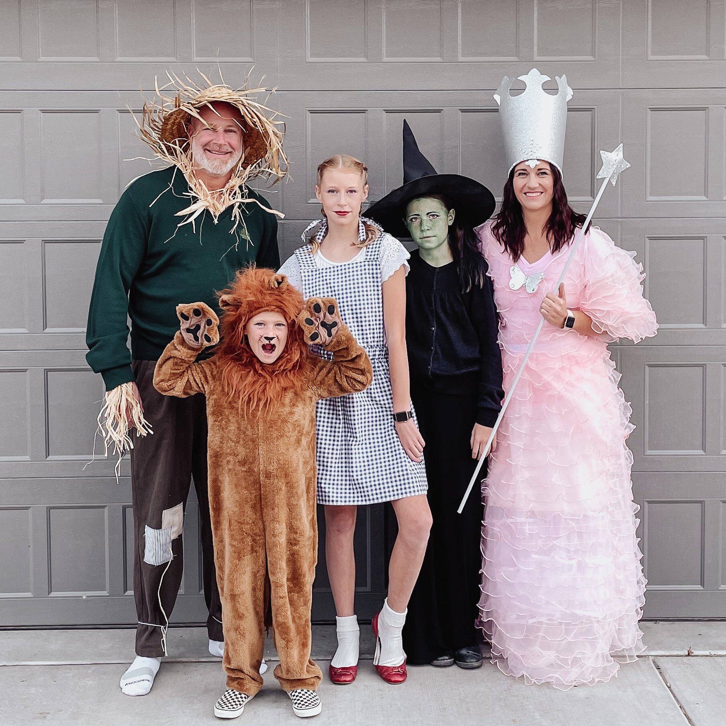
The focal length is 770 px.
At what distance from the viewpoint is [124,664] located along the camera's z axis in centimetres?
321

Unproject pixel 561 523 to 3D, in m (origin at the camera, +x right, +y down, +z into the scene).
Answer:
(0.76, 0.62, 2.93)

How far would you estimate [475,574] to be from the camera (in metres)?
3.12

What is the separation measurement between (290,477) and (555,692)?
132cm

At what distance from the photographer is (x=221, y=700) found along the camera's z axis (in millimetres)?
2770

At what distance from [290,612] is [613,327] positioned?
1.62 m

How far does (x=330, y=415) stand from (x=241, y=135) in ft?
3.87

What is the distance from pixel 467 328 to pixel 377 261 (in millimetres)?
449

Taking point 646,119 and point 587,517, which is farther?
point 646,119

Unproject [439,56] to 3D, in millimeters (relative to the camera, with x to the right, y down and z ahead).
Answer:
(346, -1386, 3467)

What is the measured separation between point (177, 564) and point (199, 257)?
4.01 feet

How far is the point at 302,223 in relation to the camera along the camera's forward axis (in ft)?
11.6

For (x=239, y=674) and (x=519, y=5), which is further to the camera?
(x=519, y=5)

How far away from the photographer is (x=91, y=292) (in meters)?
3.50

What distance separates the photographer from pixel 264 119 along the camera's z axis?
3033mm

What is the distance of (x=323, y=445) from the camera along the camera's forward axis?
289cm

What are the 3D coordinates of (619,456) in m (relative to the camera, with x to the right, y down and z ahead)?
(1.03, 0.37, 3.06)

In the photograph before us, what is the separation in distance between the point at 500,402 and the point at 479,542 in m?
0.59

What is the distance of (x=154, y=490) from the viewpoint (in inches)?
117

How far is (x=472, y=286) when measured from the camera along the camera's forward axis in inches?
117

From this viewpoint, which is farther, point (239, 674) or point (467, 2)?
point (467, 2)
